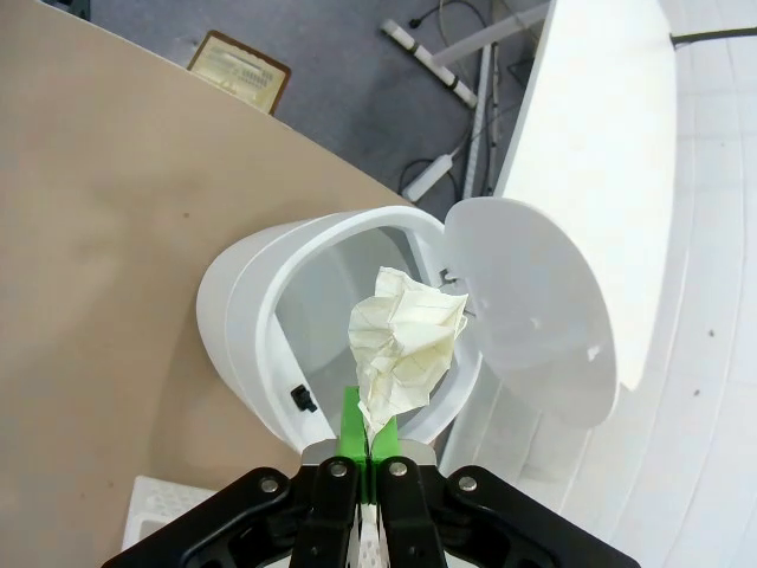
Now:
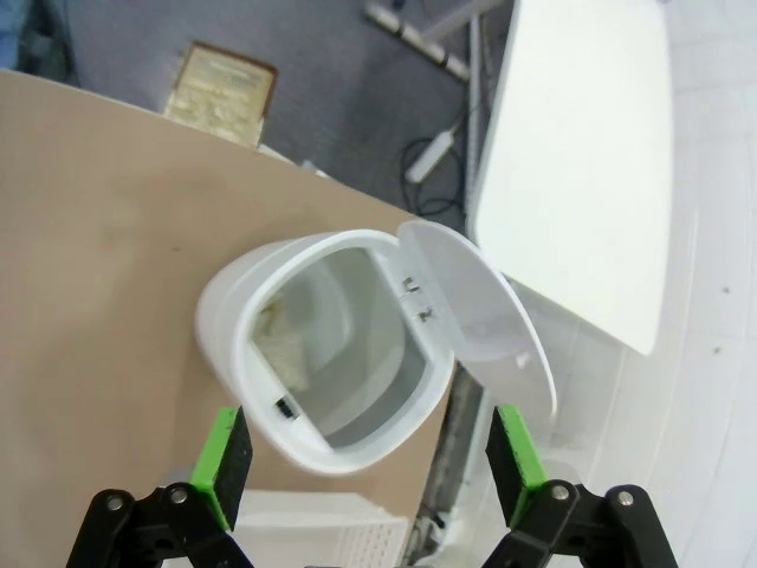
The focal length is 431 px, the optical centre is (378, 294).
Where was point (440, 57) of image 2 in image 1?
[450, 79]
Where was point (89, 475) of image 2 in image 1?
[54, 457]
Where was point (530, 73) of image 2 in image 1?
[553, 96]
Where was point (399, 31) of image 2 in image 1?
[412, 48]
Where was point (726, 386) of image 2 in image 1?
[707, 430]
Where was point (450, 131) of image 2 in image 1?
[450, 155]
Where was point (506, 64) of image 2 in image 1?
[532, 83]
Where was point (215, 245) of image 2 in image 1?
[227, 218]
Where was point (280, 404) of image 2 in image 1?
[297, 393]
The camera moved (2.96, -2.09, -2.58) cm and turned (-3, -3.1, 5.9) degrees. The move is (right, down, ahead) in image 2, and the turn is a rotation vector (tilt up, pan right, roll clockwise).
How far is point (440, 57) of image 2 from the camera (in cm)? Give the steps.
In image 1: (450, 79)
Lens distortion: too large to triangulate
Depth ≈ 151.1 cm
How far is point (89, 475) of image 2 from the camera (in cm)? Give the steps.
In image 1: (54, 457)
Lens distortion: too large to triangulate
Depth ≈ 27.0 cm
